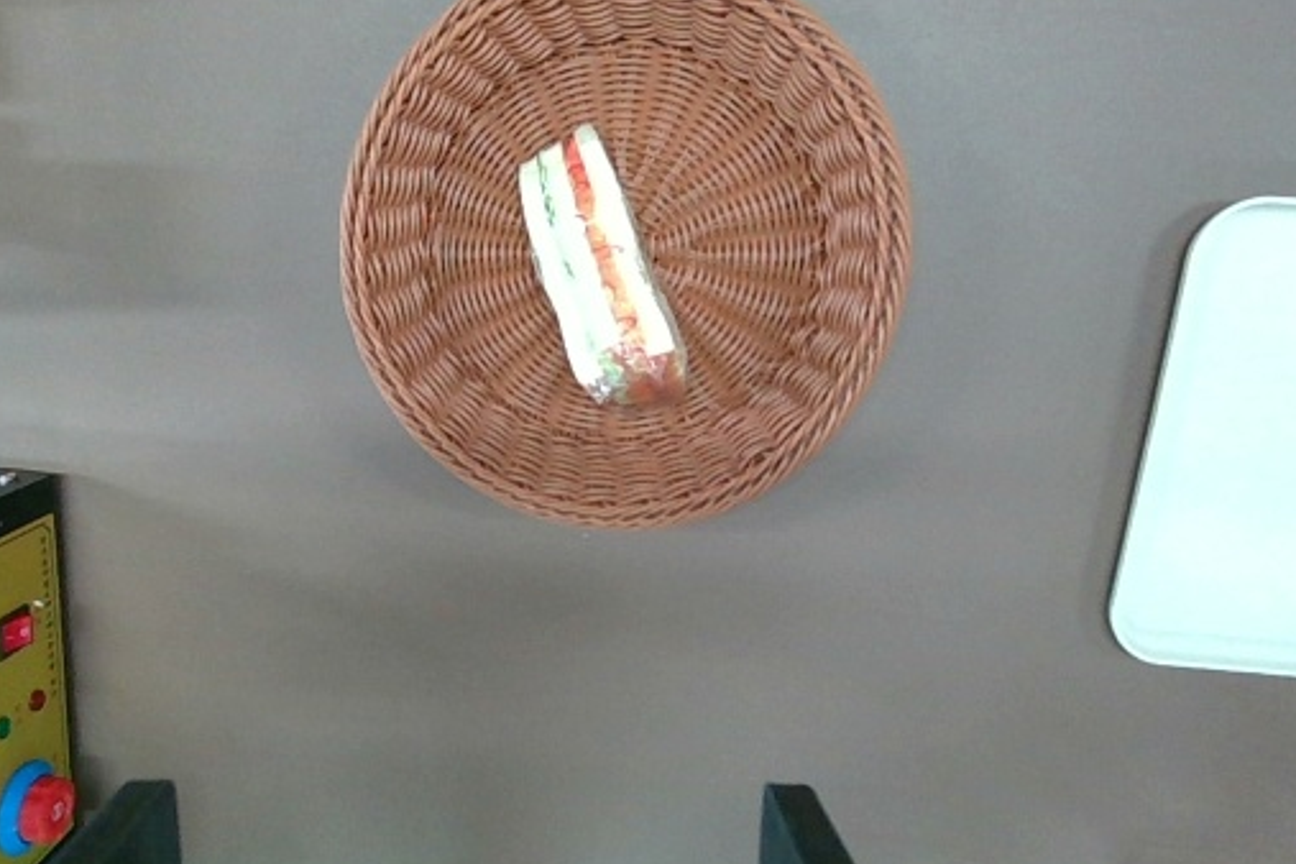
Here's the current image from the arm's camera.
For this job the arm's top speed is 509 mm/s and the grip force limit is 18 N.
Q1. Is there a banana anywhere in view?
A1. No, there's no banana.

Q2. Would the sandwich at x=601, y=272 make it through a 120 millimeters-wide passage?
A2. Yes.

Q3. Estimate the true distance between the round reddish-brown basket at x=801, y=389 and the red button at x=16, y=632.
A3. 495 millimeters.

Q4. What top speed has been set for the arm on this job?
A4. The arm's top speed is set to 509 mm/s.

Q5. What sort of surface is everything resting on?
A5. A plain grey surface.

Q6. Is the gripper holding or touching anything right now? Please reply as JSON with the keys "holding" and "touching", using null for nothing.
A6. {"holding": null, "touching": null}

